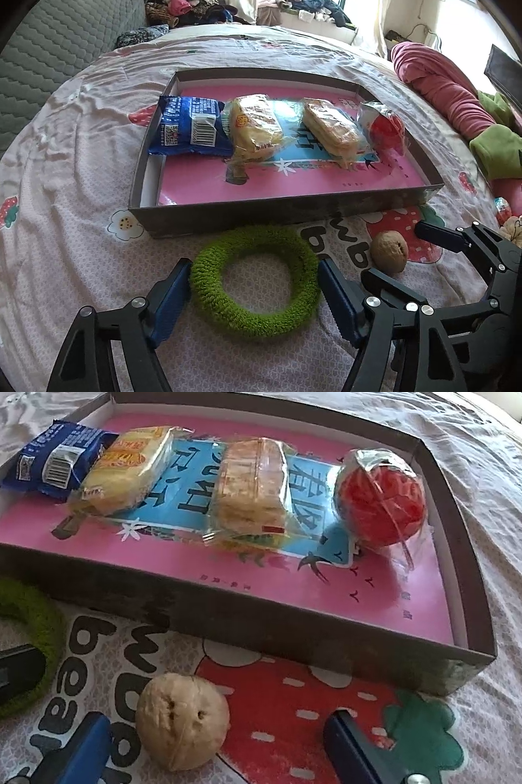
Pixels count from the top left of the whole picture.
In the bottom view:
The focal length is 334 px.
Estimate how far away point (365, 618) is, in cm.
14.7
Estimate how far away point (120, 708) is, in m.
0.127
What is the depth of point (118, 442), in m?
0.189
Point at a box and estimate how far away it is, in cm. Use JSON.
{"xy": [277, 623], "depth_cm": 12.4}
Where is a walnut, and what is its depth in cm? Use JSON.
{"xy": [182, 721], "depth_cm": 10.2}
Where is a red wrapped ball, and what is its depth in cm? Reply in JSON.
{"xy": [380, 503], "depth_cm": 13.3}
